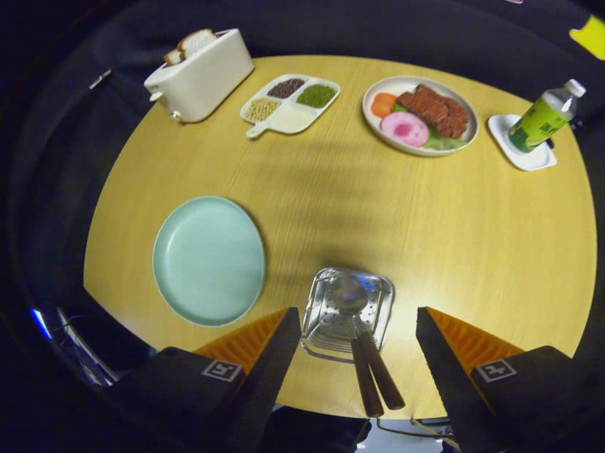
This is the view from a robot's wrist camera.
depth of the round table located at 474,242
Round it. 10 in.
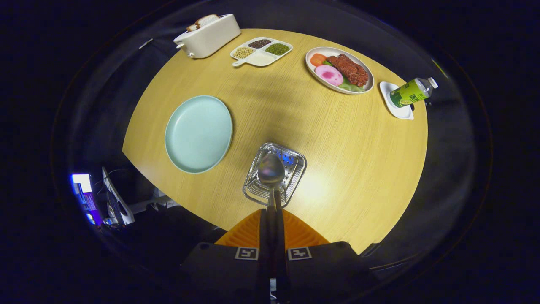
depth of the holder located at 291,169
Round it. 11 in.
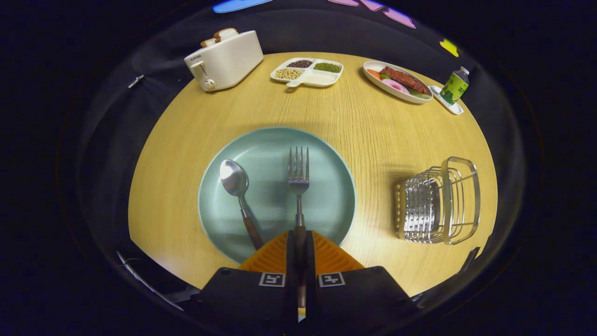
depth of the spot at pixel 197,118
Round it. 11 in.
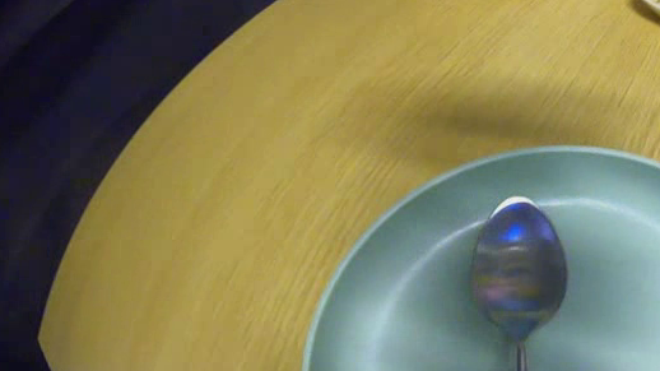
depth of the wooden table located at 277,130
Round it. 12 in.
